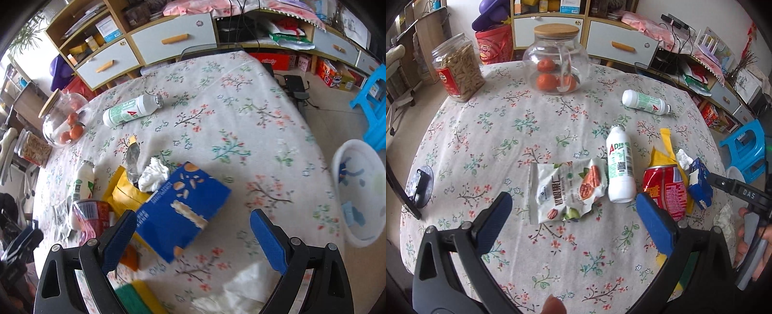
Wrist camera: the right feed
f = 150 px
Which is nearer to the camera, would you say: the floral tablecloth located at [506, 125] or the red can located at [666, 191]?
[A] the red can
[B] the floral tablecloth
[A]
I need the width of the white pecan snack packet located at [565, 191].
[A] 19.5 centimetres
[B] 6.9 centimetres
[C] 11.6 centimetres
[B]
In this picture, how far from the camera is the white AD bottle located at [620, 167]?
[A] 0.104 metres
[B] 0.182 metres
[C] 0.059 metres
[B]
